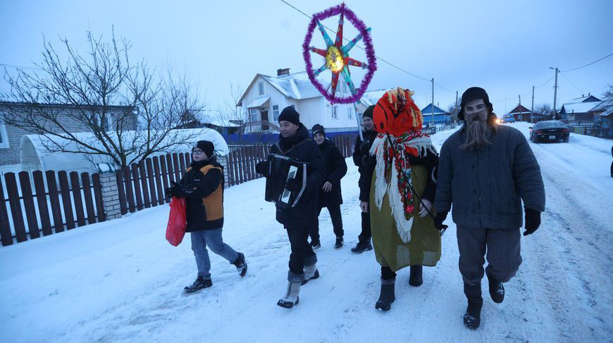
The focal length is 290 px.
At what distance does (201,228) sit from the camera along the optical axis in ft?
10.3

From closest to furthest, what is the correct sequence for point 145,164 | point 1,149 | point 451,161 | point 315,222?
point 451,161
point 315,222
point 145,164
point 1,149

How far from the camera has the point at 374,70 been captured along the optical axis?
513 cm

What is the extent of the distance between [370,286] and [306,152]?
5.11 ft

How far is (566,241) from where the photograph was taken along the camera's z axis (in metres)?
3.82

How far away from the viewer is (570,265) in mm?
3189

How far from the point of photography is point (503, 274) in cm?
223

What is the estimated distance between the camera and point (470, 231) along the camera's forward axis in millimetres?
2318

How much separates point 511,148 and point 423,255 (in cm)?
116

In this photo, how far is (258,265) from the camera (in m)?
3.76

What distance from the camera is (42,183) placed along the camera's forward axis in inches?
209

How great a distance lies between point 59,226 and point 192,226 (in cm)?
421

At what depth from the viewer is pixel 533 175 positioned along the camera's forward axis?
2035mm

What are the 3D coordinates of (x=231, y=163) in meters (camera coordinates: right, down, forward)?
(-2.47, -0.27, 9.66)

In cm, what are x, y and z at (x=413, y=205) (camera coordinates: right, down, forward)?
(92, 29, 253)

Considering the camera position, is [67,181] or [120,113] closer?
[67,181]

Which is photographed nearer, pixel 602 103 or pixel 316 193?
pixel 316 193

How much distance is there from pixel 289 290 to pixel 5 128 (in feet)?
68.0

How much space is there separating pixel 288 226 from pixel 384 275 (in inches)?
39.1

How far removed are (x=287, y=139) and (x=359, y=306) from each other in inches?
67.7

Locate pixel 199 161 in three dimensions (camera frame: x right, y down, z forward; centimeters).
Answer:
(-115, -11, 317)

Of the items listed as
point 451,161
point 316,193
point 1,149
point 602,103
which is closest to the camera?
point 451,161

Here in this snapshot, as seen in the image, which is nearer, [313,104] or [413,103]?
[413,103]
